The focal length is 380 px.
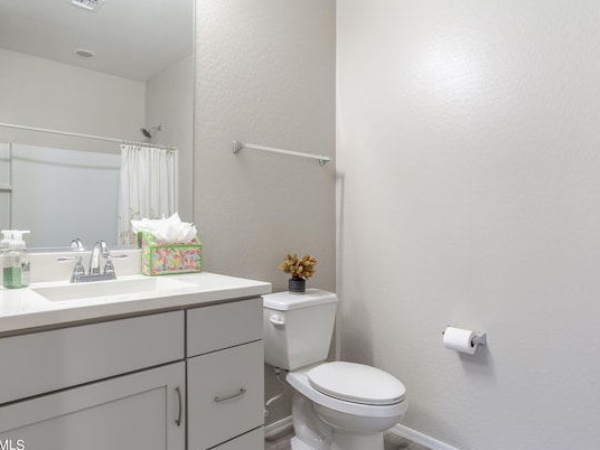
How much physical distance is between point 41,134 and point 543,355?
203cm

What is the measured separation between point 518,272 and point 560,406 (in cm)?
52

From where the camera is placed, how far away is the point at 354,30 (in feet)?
7.21

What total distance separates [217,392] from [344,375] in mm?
641

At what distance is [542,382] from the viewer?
1.47 m

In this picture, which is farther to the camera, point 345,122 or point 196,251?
point 345,122

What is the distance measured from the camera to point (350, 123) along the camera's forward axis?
221 centimetres

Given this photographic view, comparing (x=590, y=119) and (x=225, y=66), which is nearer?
(x=590, y=119)

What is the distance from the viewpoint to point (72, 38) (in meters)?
1.39

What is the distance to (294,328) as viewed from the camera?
1685 millimetres

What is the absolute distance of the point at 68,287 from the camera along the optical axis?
3.99ft

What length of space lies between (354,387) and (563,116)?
1313 mm

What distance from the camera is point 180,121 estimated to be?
1644 millimetres

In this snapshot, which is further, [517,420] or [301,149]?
[301,149]

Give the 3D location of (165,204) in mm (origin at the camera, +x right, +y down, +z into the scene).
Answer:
(-579, -89, 1632)

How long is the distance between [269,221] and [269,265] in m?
0.23

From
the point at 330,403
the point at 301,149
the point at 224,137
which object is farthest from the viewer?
the point at 301,149

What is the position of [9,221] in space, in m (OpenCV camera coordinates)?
(-0.96, -0.01, 1.26)

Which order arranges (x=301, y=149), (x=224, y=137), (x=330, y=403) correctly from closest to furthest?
(x=330, y=403), (x=224, y=137), (x=301, y=149)

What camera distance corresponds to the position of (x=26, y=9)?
4.27 ft

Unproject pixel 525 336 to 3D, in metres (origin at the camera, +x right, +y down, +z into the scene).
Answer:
(0.91, 0.45, 1.52)

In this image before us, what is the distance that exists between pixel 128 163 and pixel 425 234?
1.37 m

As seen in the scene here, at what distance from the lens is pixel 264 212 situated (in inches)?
75.7
